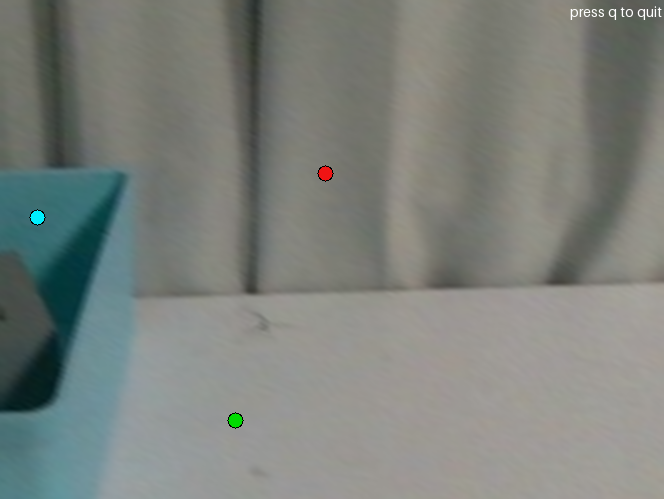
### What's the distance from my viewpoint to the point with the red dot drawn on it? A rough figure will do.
Roughly 61 cm.

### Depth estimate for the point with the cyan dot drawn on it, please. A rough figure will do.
Roughly 58 cm.

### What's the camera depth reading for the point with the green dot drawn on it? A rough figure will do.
Roughly 54 cm.

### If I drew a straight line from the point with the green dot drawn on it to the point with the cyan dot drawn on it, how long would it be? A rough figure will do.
Roughly 17 cm.

